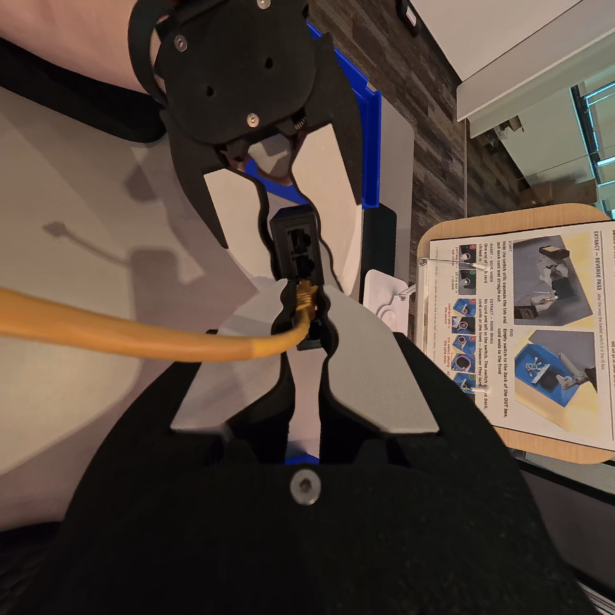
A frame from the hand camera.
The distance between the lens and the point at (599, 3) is 196.2 cm.
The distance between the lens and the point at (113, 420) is 28.5 cm.
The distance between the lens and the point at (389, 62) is 199.6 cm.
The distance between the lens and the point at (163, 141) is 33.0 cm.
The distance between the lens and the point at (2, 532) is 23.2 cm.
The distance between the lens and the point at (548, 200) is 394.5 cm.
